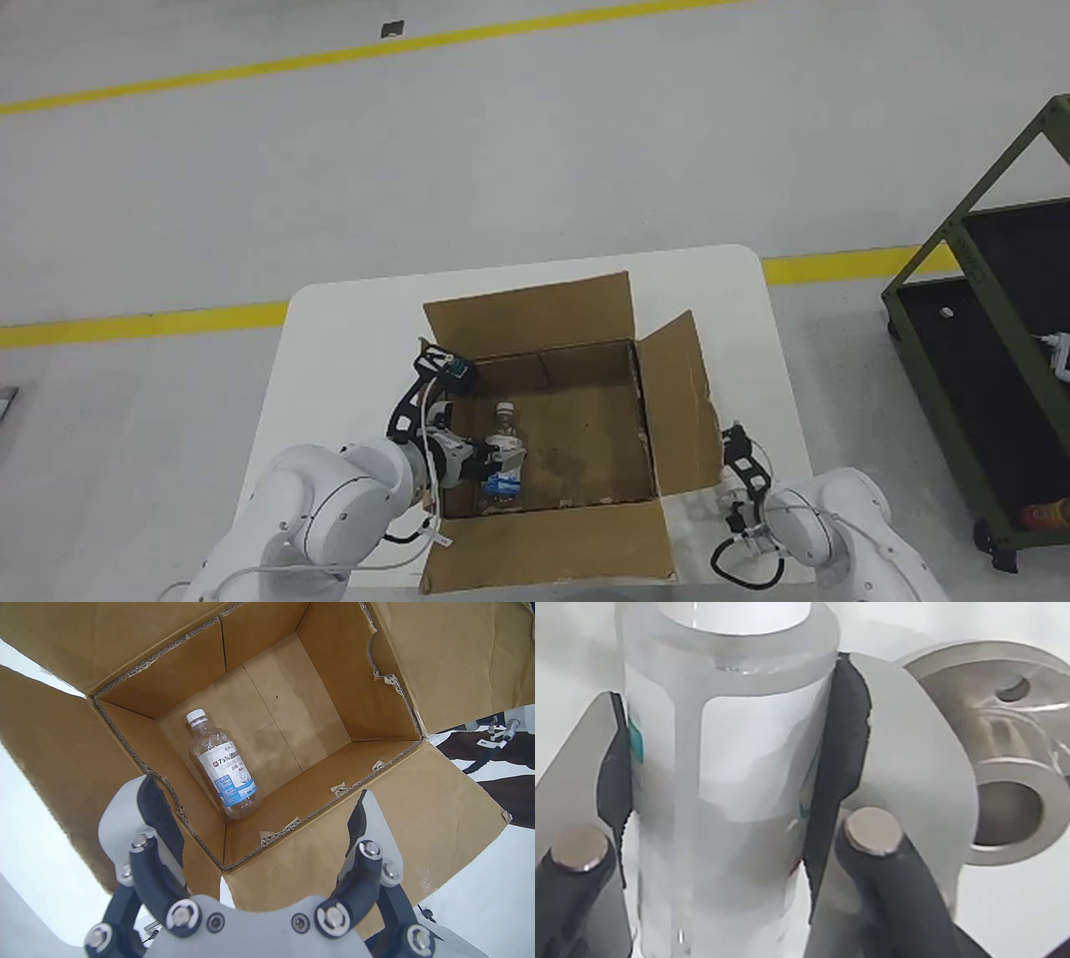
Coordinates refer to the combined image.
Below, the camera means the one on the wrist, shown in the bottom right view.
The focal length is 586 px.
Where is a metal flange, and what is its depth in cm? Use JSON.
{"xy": [1007, 767], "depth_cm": 11.4}
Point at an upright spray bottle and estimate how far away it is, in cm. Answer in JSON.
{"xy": [721, 841], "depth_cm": 11.1}
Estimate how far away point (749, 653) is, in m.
0.096
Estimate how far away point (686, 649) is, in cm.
9.6
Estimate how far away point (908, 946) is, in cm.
7.2
